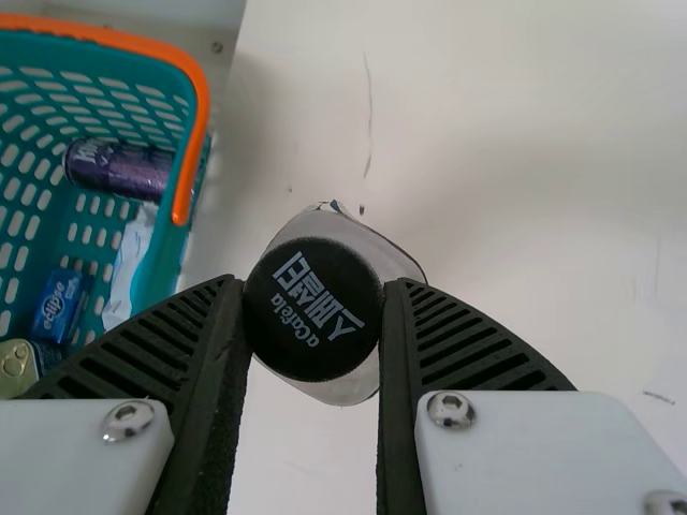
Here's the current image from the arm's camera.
Query: How distant is the spot at (319, 333) from the cap @ (312, 308)?
Result: 0.7 cm
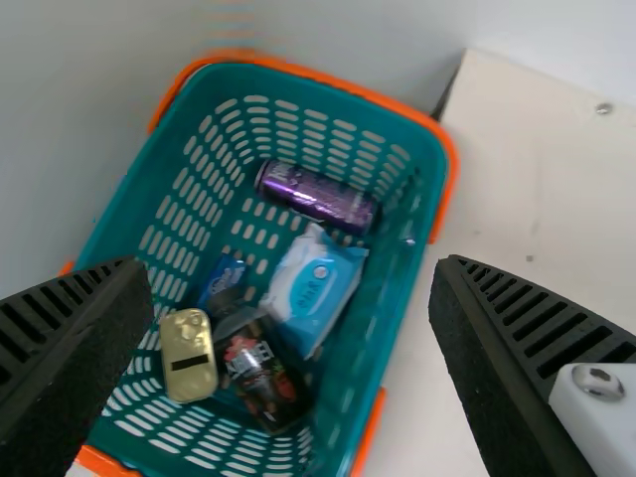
Query: How distant is the printed label @ (260, 373) from the spot at (65, 356)?
Result: 35.5 cm
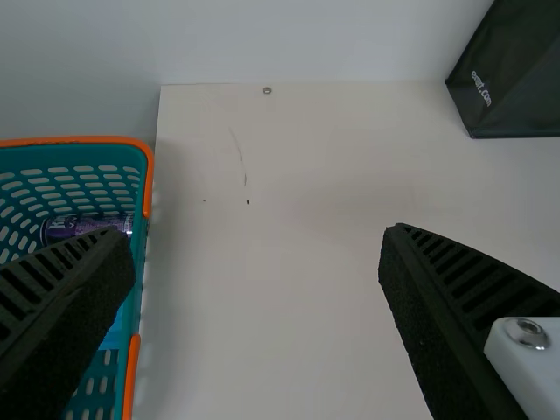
Query: How distant is the spot at (255, 243) from the spot at (487, 124)?
Result: 39.6 cm
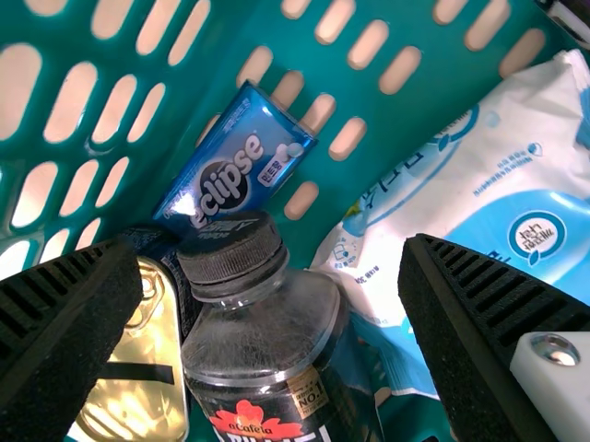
Query: How distant is the coffee bottle @ (267, 331) from the spot at (209, 226)?
Result: 4.9 cm
